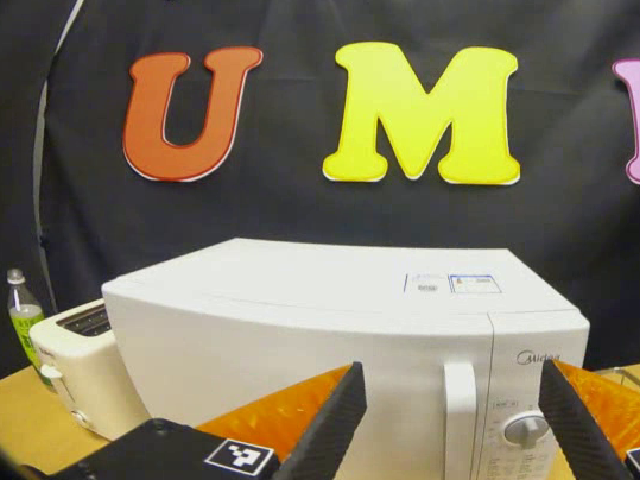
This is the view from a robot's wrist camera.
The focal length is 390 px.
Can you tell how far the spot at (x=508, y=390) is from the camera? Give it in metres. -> The depth is 0.213m.
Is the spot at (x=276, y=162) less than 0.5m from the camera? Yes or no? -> no
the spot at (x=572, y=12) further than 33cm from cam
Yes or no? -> yes
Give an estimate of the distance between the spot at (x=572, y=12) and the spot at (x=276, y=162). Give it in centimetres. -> Just about 64.7cm.
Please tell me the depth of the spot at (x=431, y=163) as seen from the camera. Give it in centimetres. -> It's about 57.4cm away.
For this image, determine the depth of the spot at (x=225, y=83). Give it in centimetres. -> About 62.7cm.
